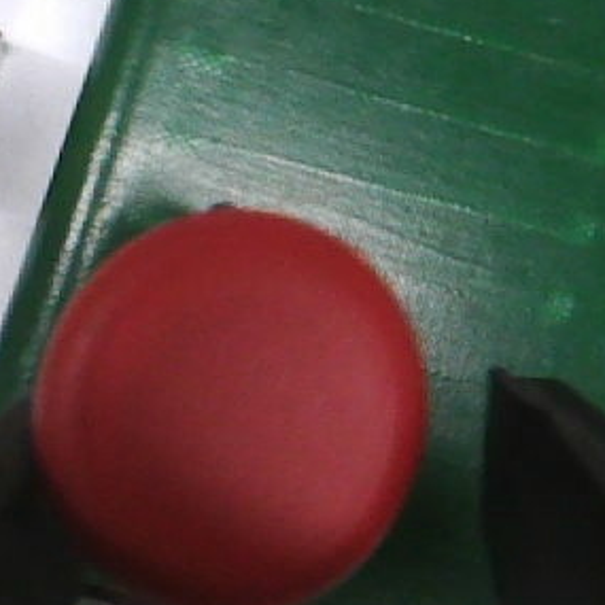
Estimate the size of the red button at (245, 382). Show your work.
Physical size ≈ 4.1 cm
Opposite edges: (141, 593), (321, 232)
Size in the image = √((321 - 141)² + (593 - 232)²) = 403 px
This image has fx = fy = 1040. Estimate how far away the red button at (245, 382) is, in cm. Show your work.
Depth = focal length · physical size / size in the image = 1040 · 4.1 / 403 = 10.6 cm
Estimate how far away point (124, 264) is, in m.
0.11
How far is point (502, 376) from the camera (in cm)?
12.2
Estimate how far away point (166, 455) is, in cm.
10.4
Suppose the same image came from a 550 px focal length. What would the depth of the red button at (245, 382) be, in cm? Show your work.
Depth = focal length · physical size / size in the image = 550 · 4.1 / 403 = 5.6 cm
